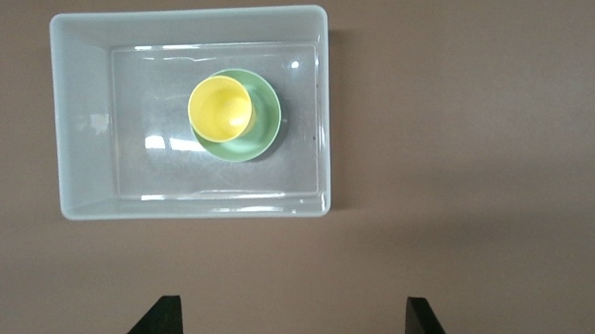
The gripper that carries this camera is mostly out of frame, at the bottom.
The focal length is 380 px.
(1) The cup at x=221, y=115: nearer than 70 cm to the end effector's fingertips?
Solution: yep
